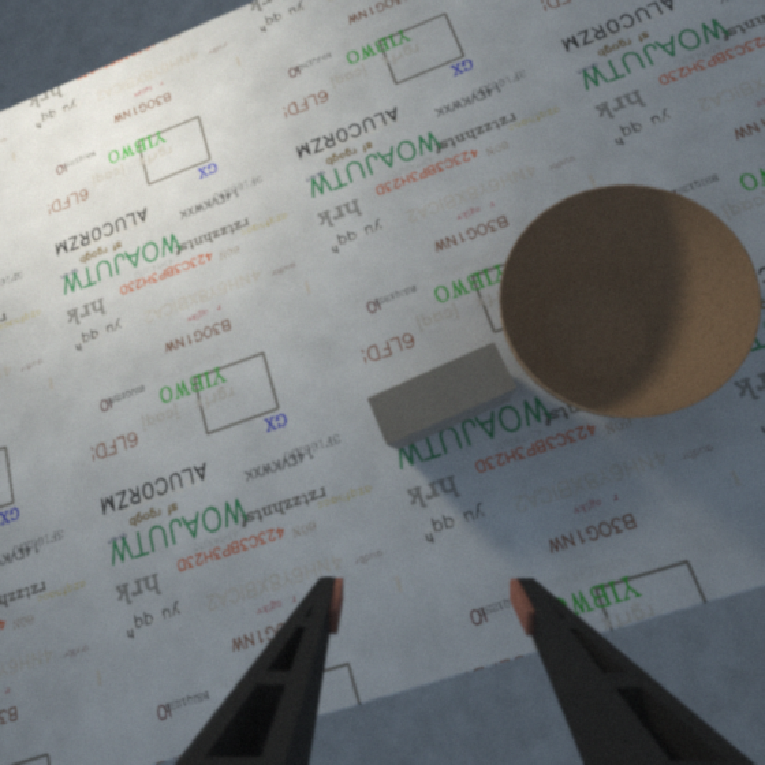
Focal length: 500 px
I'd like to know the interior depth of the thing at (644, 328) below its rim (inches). Approx. 3.0 in.
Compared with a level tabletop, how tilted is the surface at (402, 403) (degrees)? Approx. 0°.
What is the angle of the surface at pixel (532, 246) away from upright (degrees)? Approx. 20°.
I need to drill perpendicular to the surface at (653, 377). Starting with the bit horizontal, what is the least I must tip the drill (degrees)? Approx. 39°.
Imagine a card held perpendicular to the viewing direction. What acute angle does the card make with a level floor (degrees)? Approx. 14°.
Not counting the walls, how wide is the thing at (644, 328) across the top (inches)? Approx. 6.2 in.
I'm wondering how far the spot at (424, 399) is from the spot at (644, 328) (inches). Approx. 7.5 in.
